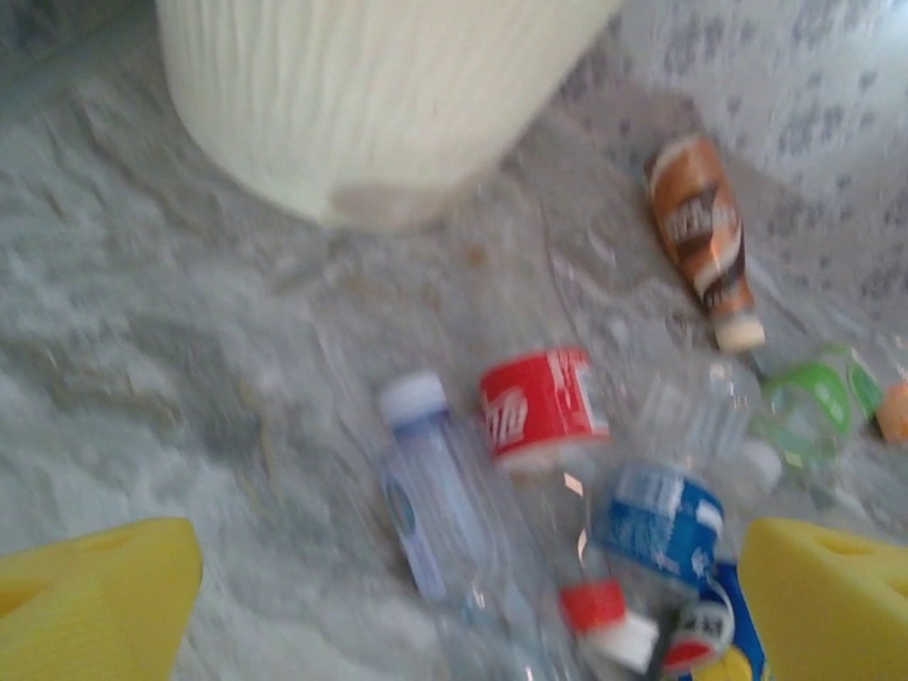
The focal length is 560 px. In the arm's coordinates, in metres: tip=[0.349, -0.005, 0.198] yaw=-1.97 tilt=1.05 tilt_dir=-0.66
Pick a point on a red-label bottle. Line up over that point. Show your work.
Red-label bottle: at (539, 406)
Spot straight below the gripper: (297, 627)
Gap right in the image ≈ 0.090 m
Gap up in the image ≈ 0.093 m
Image right, in the arm's axes = (cos(yaw), sin(yaw)) = (cos(-1.97), sin(-1.97)) = (-0.389, -0.921)
Image up, in the arm's axes = (-sin(yaw), cos(yaw)) = (0.921, -0.389)
Move = gap right × image right + gap up × image up = 0.090 × (-0.389, -0.921) + 0.093 × (0.921, -0.389) = (0.051, -0.119) m
Target = tip + move = (0.349, -0.005) + (0.051, -0.119) = (0.400, -0.124) m
Distance to move = √(0.051² + (-0.119)²) = 0.129 m
Already lined up (within 0.02 m)? 0.129 ≥ 0.02, so no
